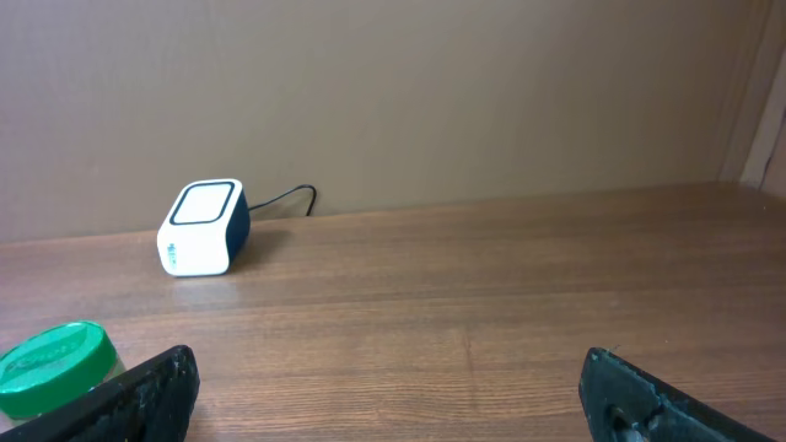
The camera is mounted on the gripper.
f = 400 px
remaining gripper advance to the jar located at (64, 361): 12.0 centimeters
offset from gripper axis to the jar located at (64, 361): 21.0 centimeters left, 11.8 centimeters down
